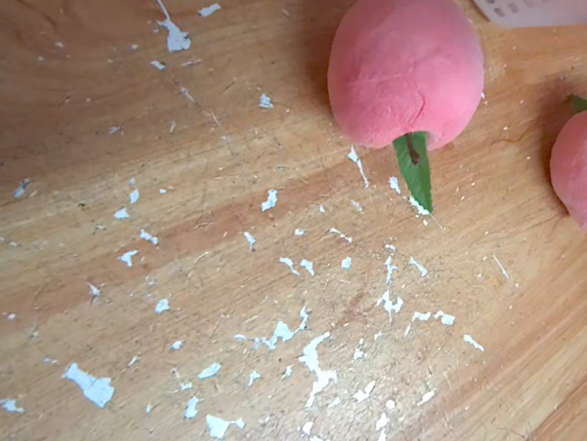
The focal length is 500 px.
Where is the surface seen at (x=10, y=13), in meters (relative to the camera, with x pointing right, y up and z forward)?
(-0.098, 0.070, 0.223)

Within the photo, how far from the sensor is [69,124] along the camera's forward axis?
226mm

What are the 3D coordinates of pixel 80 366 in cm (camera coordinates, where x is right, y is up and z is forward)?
(-7.9, -5.4, 22.1)

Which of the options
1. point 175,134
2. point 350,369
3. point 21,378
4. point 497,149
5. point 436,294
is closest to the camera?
point 21,378

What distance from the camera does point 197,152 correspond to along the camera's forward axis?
24.2 cm

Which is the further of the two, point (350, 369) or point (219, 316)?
point (350, 369)

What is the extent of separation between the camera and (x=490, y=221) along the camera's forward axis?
12.01 inches

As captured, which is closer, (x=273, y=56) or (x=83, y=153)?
(x=83, y=153)

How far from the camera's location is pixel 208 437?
23.4 centimetres

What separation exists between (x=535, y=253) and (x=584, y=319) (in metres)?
0.071

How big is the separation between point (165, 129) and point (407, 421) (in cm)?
18.6

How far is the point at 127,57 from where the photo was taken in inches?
9.27

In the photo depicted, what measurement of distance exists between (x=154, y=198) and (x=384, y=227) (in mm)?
115

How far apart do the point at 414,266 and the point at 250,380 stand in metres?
0.106

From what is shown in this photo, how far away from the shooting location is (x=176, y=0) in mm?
244

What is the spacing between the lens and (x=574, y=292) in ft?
1.090

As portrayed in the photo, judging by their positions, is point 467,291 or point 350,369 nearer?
point 350,369

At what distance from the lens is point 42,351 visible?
21.7 cm

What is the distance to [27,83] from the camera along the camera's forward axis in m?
0.223

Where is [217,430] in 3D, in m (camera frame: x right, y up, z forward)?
(-0.031, -0.088, 0.236)

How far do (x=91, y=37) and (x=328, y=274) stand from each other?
0.137 metres

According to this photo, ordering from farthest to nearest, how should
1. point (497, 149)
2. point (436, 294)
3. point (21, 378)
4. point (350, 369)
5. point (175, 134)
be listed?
1. point (497, 149)
2. point (436, 294)
3. point (350, 369)
4. point (175, 134)
5. point (21, 378)
